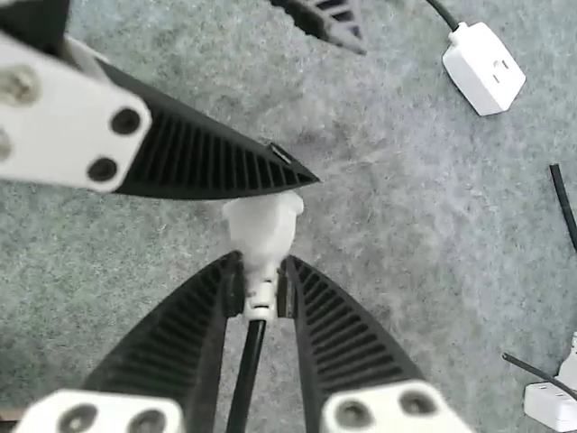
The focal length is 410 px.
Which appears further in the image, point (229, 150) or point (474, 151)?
point (474, 151)

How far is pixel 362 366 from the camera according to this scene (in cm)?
8.9

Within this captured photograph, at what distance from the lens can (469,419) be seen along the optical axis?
0.858ft

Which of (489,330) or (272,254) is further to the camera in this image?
(489,330)

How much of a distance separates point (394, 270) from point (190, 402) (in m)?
0.193

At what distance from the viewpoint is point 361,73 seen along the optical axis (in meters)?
0.256

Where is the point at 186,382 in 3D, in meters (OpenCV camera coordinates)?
(-0.022, 0.033, 0.082)

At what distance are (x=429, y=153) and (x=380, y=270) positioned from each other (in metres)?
0.083

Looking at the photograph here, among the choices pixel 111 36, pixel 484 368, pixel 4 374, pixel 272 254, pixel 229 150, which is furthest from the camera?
pixel 484 368

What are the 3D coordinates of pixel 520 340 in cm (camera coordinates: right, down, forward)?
(15.1, 8.4, 27.8)

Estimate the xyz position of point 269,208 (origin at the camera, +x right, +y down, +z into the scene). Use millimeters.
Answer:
(-10, -3, 137)

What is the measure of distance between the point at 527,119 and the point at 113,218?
280mm

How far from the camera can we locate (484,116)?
281mm

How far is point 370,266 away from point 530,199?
132 millimetres

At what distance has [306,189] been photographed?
24.0cm

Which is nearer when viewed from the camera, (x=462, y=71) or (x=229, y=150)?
(x=229, y=150)

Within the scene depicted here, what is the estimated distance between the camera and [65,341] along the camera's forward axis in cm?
20.1

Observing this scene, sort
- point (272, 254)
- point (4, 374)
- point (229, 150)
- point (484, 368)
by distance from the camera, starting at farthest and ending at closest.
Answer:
point (484, 368)
point (4, 374)
point (272, 254)
point (229, 150)

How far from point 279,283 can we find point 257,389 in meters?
0.116

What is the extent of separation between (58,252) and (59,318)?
0.033 meters

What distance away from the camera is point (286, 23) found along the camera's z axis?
244 millimetres

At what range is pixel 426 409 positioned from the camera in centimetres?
7.7

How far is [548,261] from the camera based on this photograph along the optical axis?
289mm
